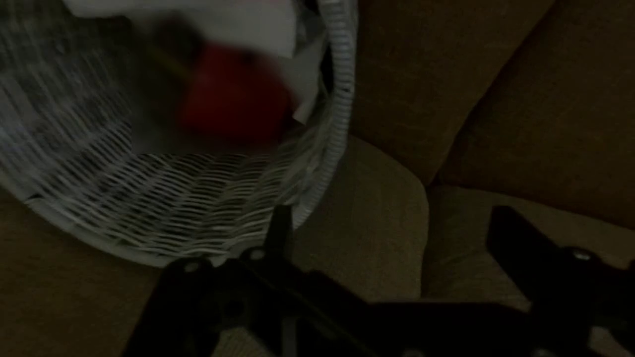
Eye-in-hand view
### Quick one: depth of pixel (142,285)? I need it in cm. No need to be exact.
28 centimeters

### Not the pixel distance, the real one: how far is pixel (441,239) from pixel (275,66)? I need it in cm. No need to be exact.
27 centimeters

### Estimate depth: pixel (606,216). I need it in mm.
446 millimeters

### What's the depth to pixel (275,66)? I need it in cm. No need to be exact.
32 centimeters

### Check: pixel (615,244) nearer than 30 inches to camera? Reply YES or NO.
YES

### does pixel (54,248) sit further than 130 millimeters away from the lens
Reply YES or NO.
YES

